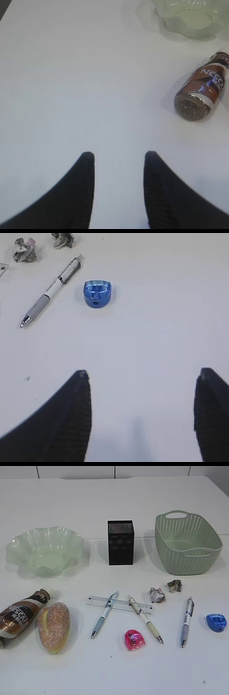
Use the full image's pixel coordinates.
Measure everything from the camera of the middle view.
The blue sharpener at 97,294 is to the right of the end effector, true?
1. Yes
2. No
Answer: 2. No
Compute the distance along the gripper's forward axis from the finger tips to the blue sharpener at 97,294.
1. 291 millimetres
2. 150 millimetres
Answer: 1. 291 millimetres
